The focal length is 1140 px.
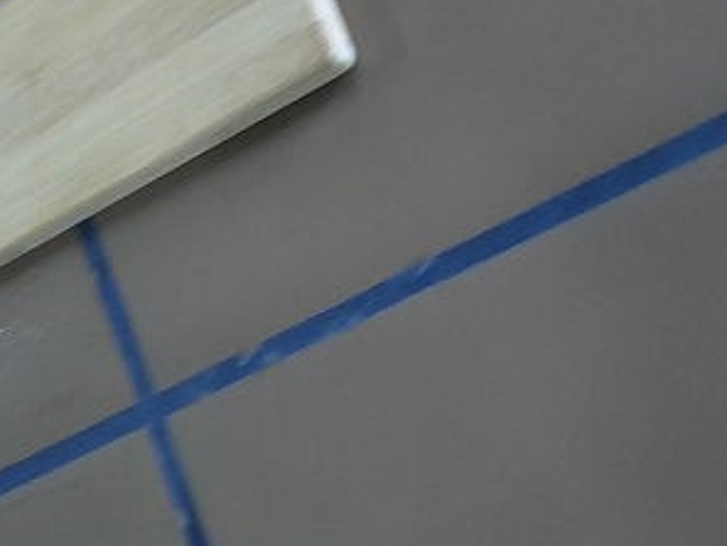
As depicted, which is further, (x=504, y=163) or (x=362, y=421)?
(x=362, y=421)

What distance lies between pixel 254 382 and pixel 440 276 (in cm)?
9.0

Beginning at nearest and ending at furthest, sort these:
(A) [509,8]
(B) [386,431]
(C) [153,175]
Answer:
(A) [509,8] → (B) [386,431] → (C) [153,175]

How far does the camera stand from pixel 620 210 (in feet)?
1.24

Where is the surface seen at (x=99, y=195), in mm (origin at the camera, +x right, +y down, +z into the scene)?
(-105, -31, 462)

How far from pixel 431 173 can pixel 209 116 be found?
89 millimetres

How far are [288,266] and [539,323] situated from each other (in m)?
0.10

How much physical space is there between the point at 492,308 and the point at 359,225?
0.06 metres

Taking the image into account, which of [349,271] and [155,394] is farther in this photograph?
[155,394]

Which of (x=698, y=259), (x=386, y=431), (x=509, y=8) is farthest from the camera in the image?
(x=386, y=431)

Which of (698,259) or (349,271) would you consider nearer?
(698,259)

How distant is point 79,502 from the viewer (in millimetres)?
495

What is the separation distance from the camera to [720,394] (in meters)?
0.37

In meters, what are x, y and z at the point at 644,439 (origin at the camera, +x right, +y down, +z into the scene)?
(0.094, 0.055, 0.379)

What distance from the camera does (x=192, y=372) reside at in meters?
0.46

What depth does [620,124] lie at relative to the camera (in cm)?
37.6

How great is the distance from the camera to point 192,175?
1.507 feet

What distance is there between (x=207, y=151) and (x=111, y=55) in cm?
5.3

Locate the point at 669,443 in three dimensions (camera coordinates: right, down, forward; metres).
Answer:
(0.101, 0.056, 0.375)

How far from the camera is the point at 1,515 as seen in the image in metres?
0.52

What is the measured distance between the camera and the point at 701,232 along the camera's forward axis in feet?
1.20

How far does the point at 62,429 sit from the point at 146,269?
0.08m

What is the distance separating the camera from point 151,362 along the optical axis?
0.47 metres
